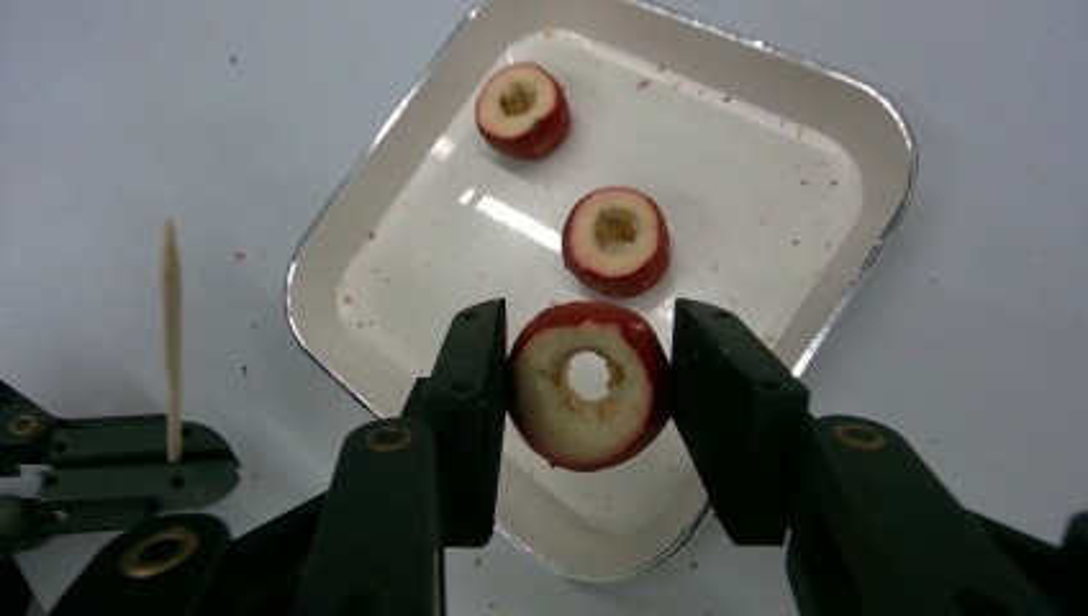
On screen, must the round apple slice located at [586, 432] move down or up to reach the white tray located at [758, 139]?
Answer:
Up.
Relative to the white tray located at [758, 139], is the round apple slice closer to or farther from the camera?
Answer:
Closer.
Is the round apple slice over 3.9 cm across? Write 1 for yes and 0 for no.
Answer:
0
